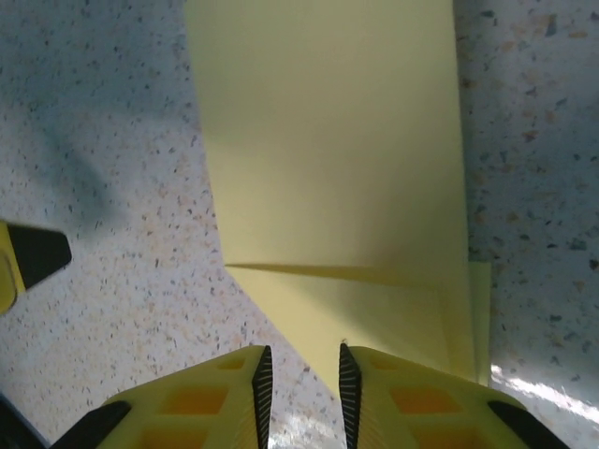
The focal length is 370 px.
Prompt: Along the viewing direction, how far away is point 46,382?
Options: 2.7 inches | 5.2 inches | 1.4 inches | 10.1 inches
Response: 10.1 inches

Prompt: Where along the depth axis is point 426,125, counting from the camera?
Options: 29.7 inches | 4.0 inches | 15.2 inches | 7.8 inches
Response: 4.0 inches

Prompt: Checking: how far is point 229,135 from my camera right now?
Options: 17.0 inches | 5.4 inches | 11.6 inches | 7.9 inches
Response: 5.4 inches

